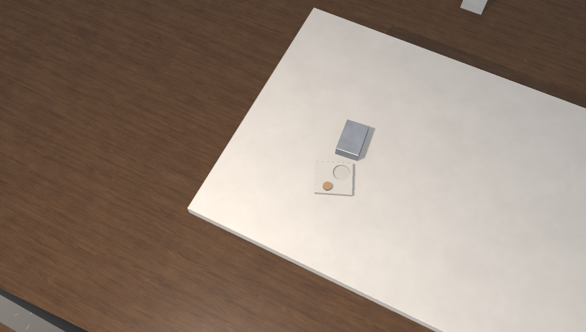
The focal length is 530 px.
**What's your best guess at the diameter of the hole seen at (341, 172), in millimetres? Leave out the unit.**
39

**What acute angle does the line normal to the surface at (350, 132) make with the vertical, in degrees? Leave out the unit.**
0

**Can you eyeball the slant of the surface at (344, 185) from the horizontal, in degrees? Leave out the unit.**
0

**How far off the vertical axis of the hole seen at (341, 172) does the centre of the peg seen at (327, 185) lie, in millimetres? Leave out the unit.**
48

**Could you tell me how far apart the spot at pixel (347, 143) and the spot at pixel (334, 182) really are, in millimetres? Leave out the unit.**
95

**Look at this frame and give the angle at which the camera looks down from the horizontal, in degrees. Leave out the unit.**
63

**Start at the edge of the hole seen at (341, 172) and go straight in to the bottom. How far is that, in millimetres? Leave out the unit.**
6

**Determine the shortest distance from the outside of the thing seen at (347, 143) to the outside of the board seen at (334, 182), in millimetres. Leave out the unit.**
13

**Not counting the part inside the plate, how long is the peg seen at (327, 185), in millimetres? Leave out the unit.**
6

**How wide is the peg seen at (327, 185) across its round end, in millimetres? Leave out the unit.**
19

